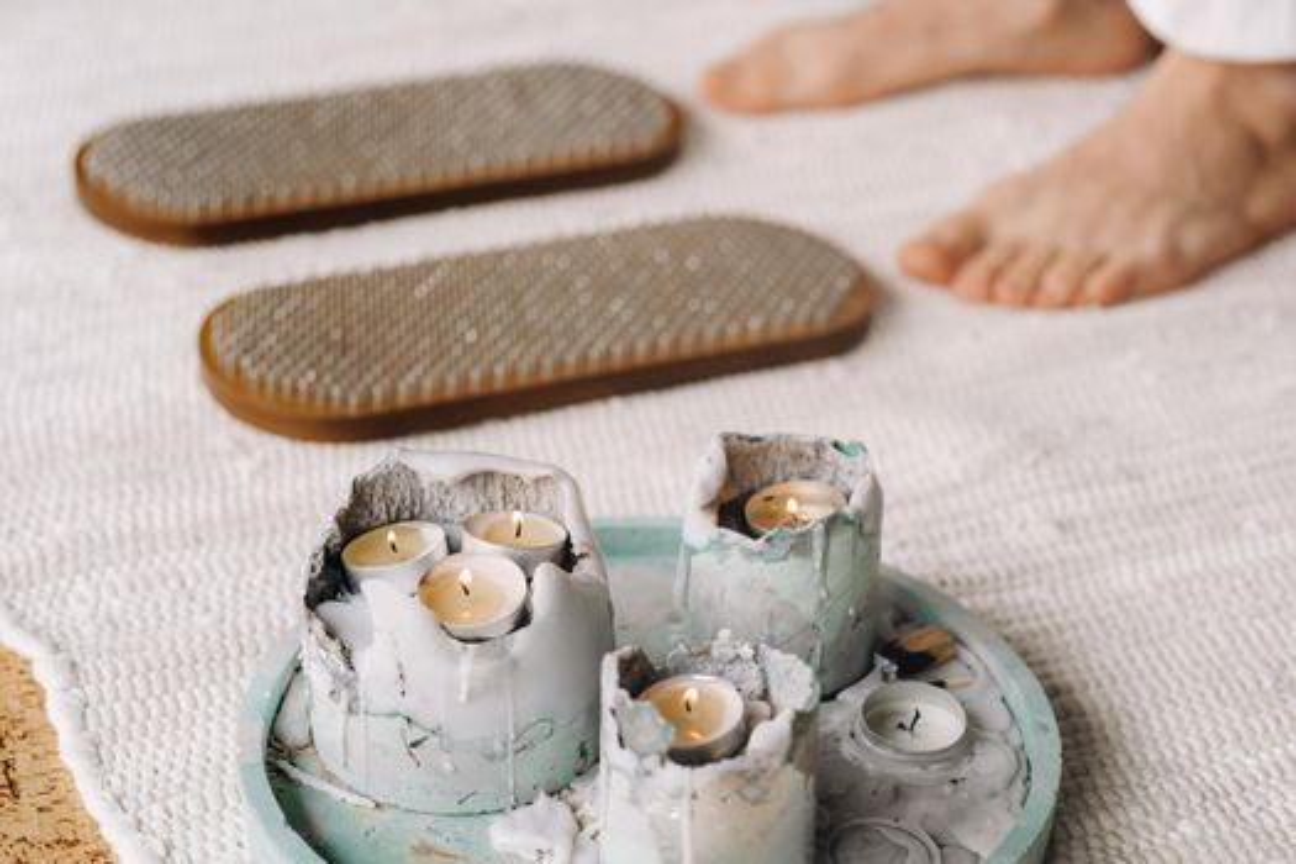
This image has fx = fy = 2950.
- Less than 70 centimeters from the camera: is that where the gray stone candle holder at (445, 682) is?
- No
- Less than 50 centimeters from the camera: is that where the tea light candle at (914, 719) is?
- No
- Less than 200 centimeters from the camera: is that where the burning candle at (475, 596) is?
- Yes
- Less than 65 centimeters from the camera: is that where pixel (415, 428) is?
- No
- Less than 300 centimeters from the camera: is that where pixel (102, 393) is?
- Yes
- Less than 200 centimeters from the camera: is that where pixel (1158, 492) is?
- Yes
